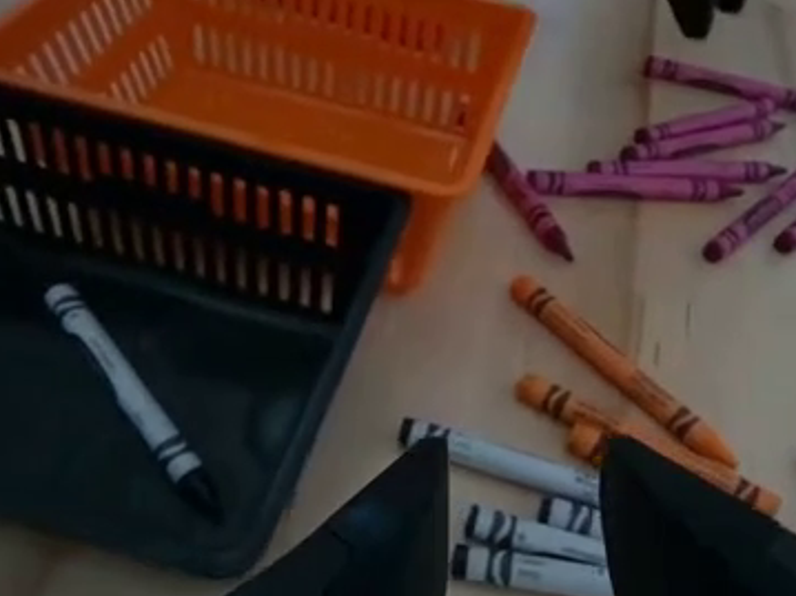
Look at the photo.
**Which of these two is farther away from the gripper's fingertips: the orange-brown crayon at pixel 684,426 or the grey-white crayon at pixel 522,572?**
The orange-brown crayon.

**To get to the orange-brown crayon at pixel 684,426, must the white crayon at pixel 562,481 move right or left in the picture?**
Right.

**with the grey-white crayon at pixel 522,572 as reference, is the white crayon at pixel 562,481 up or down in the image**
Up.

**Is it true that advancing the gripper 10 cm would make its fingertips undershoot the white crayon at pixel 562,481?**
No.

